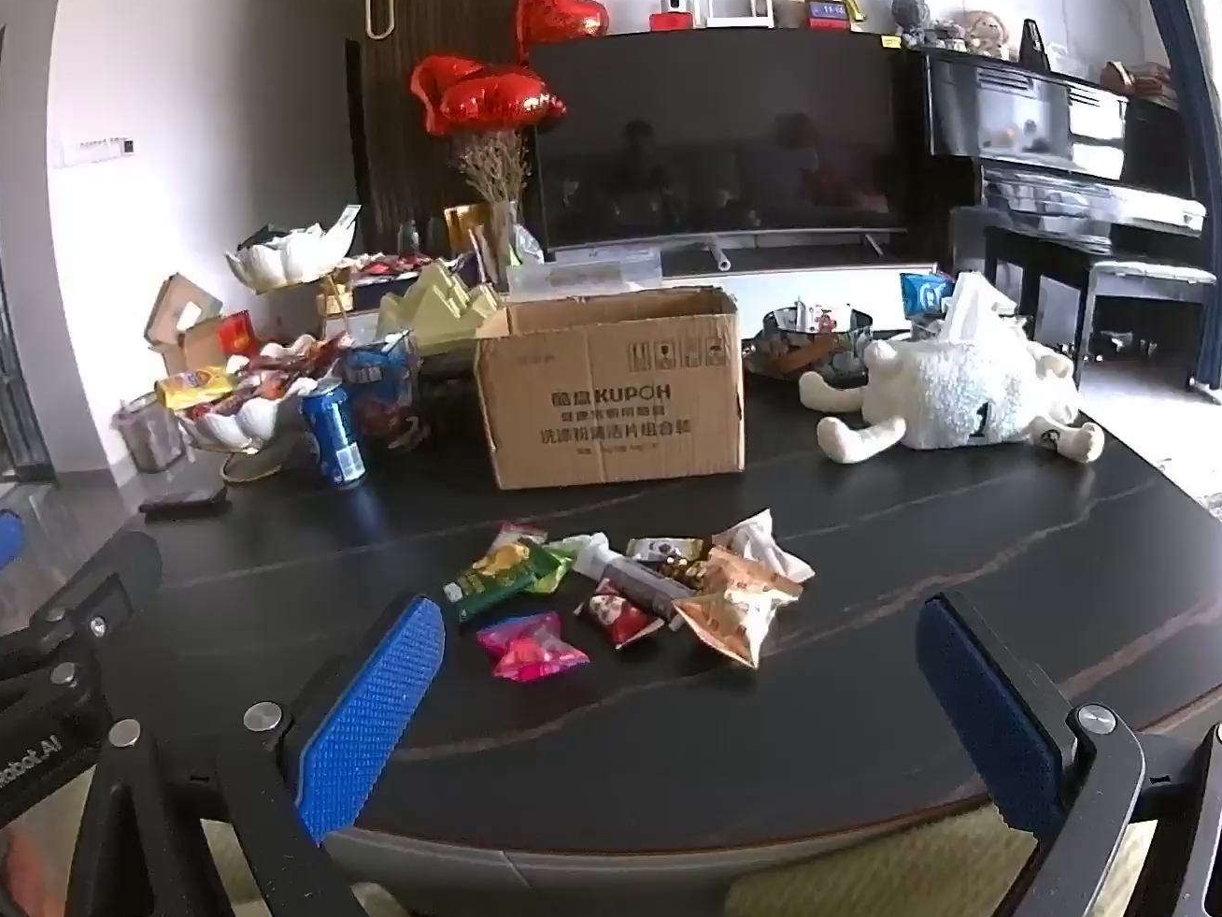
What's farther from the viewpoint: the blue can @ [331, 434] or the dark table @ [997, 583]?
the blue can

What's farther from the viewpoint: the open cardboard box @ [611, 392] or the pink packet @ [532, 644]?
the open cardboard box

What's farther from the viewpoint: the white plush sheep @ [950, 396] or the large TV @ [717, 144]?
the large TV

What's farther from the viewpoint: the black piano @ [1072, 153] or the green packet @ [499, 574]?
the black piano

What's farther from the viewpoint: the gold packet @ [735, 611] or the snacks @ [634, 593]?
the snacks

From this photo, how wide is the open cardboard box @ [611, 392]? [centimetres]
22.9 centimetres

